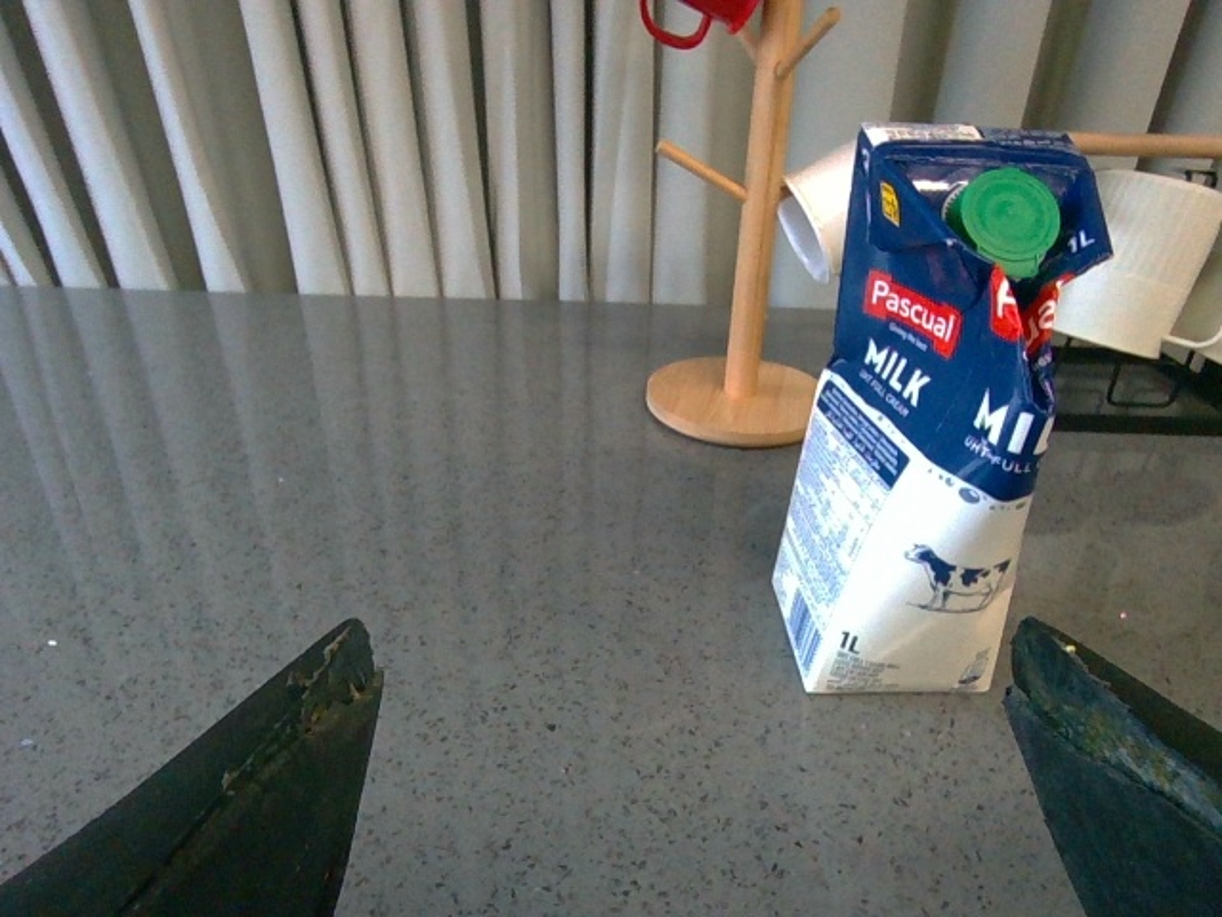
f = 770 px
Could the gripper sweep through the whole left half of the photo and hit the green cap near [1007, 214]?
no
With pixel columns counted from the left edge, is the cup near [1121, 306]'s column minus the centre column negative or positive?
positive
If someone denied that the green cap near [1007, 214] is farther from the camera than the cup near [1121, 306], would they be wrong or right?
right
